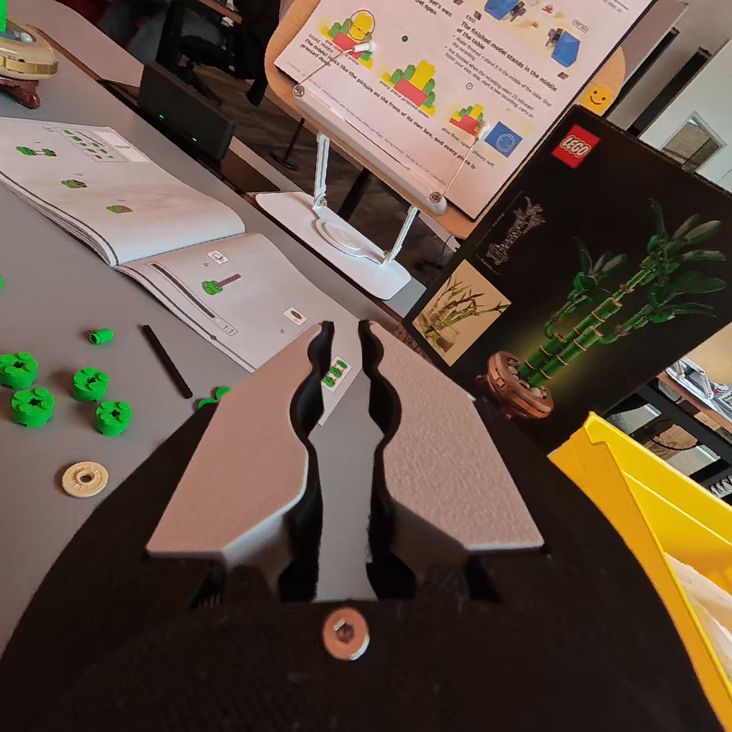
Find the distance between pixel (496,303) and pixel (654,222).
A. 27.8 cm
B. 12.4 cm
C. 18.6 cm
B.

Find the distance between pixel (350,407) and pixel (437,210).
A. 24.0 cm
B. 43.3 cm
A.

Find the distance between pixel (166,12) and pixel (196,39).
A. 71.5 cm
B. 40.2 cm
B.

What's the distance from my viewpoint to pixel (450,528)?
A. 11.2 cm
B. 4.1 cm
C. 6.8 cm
C.

